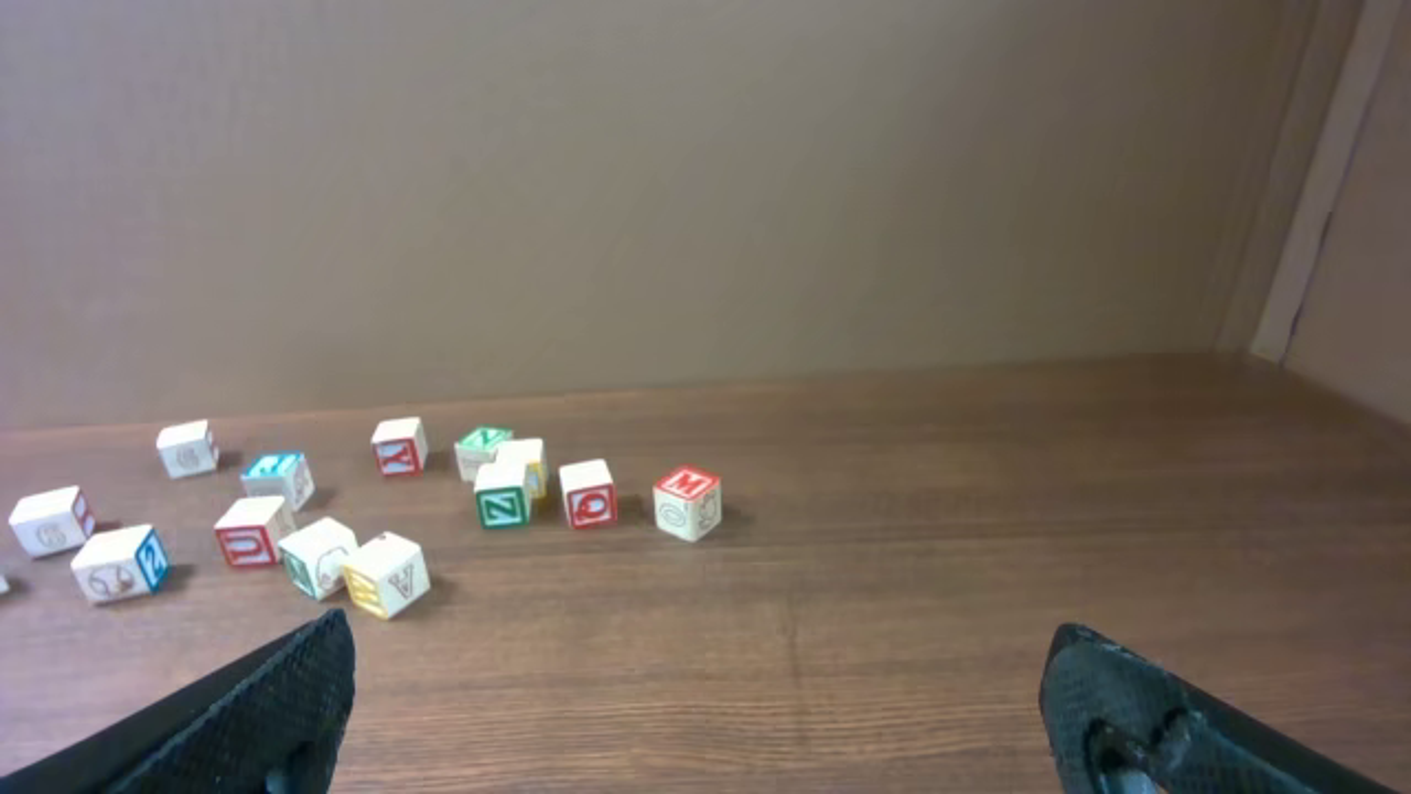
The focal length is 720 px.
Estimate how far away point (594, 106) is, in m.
0.538
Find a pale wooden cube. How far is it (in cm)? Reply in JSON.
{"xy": [51, 517], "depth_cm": 43.5}
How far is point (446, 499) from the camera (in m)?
0.478
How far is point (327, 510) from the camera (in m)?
0.475
